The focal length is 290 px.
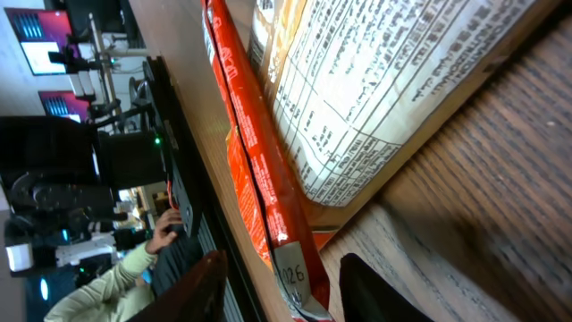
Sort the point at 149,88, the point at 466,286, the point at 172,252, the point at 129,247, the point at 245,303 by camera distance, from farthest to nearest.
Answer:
the point at 129,247
the point at 172,252
the point at 149,88
the point at 245,303
the point at 466,286

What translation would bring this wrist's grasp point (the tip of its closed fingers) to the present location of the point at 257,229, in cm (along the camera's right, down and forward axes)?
(-1.1, -0.3, 3.7)

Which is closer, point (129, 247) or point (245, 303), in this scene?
point (245, 303)

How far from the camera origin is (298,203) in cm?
9.2

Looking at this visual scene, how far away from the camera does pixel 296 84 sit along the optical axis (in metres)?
0.09

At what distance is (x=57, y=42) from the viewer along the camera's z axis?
247.2cm

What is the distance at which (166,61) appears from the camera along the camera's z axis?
1.261ft

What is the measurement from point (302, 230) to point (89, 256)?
157.9 cm

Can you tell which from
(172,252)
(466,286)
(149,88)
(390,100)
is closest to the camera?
(390,100)

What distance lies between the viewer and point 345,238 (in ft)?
0.43

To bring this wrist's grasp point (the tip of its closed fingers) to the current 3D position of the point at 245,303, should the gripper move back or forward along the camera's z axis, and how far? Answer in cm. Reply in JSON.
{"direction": "forward", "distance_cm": 15.8}

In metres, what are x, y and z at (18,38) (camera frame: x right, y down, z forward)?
(-2.191, -1.007, 2.378)

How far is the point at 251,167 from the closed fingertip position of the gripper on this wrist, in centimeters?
3.4

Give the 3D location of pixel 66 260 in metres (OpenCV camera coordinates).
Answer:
(-0.939, 0.437, 1.242)

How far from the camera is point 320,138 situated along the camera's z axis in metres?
0.08

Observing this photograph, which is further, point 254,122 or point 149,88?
point 149,88

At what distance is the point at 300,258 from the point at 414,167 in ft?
0.15

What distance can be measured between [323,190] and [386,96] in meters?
0.04

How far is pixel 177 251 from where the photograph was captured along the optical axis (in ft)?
3.83

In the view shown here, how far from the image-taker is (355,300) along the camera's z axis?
76mm

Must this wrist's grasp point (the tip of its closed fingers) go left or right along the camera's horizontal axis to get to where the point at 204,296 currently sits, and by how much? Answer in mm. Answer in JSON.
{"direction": "left", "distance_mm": 20}

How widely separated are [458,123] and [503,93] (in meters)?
0.01

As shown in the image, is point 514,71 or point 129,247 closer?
point 514,71

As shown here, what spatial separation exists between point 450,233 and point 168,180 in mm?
306

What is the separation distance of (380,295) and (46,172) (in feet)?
0.97

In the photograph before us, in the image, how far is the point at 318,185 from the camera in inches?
3.52

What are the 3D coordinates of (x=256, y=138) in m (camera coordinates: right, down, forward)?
(-0.009, -0.007, 0.096)
